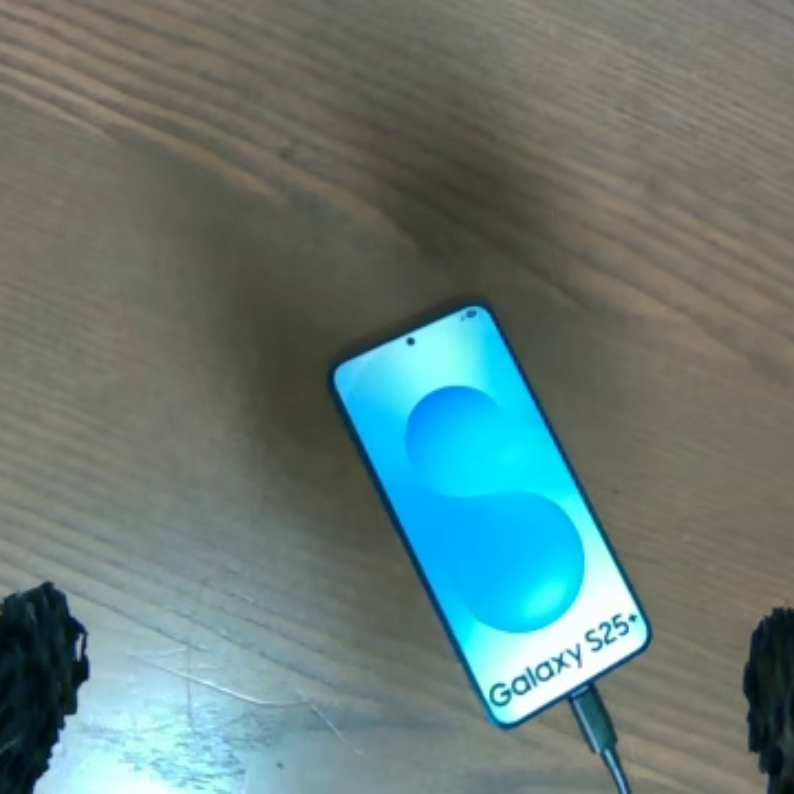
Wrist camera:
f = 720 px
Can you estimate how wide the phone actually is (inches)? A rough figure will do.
3 inches
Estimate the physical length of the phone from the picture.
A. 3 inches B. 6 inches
B
